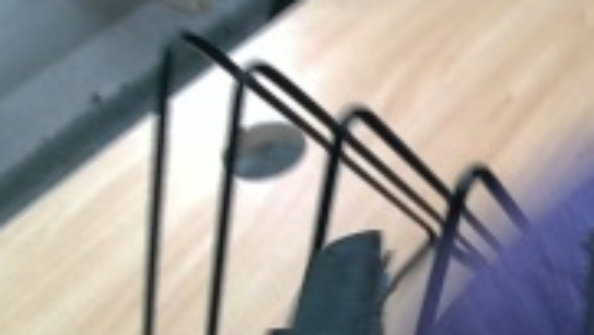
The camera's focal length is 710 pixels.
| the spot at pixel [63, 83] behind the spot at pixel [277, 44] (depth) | 3.5 feet. |
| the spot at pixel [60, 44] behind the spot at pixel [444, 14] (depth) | 3.9 feet. |
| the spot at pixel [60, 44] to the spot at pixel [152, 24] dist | 0.6 feet. |
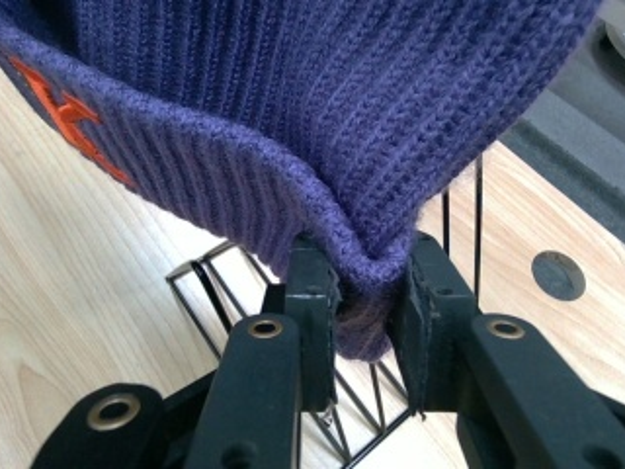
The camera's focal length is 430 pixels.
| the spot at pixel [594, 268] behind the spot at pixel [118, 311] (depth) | 0.2 feet. |
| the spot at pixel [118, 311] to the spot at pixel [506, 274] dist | 1.0 feet. |
